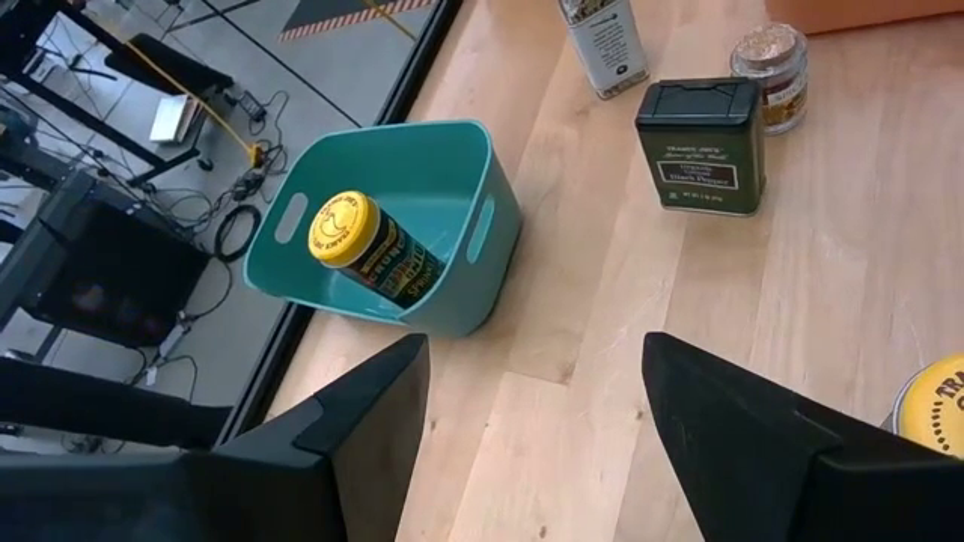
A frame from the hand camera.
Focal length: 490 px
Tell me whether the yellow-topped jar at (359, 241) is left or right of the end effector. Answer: Left for the yellow-topped jar at (359, 241).
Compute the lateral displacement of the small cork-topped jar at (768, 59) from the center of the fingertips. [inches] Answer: Probably 5.7 inches right.
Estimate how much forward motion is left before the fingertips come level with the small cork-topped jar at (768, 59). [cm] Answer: About 19.6 centimeters, forward only.
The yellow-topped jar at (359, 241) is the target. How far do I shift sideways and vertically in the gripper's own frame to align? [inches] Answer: Shift 3.4 inches left and 1.0 inches down.
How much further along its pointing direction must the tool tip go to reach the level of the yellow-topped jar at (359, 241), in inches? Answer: 7.1 inches along the approach axis.
